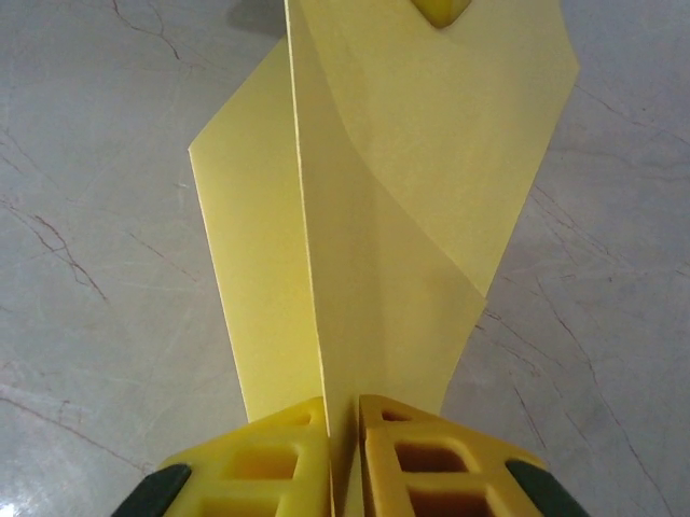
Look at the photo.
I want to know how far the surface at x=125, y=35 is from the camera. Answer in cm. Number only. 14
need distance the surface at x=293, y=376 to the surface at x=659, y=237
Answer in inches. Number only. 5
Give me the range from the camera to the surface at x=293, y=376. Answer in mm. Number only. 111
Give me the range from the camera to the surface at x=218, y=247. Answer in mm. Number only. 118
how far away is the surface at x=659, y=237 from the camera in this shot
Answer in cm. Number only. 14
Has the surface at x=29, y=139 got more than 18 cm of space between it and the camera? No.
